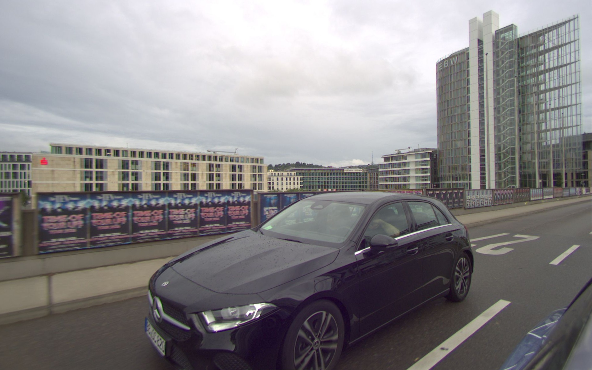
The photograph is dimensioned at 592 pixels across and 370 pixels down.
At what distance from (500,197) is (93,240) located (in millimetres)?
20007

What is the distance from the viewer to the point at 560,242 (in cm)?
809

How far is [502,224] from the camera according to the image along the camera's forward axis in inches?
458

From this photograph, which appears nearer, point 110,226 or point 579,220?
point 110,226

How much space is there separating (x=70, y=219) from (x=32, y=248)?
0.59m

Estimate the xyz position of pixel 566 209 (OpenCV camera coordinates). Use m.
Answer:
(16.84, 1.67, 18.76)

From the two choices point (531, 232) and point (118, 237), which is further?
point (531, 232)

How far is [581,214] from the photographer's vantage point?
15903 millimetres

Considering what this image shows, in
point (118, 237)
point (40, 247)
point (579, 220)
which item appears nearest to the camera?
point (40, 247)

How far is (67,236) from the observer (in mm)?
4769

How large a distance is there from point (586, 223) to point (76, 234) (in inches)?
669

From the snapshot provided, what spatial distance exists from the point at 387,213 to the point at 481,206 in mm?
15119

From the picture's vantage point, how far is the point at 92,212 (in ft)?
16.4

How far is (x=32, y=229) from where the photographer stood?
180 inches

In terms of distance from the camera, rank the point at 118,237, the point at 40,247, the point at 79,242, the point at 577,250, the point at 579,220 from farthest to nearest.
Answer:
1. the point at 579,220
2. the point at 577,250
3. the point at 118,237
4. the point at 79,242
5. the point at 40,247

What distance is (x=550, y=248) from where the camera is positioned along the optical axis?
7296 millimetres

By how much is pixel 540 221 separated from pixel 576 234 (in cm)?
378

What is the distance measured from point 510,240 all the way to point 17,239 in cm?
1070

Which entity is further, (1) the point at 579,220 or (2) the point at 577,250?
(1) the point at 579,220

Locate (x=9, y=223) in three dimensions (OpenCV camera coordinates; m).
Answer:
(-4.01, 0.58, 4.35)

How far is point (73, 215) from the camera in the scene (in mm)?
4837

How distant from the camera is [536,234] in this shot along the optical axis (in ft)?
30.8

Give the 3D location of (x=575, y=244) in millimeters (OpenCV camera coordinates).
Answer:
(7153, 1538, 7712)
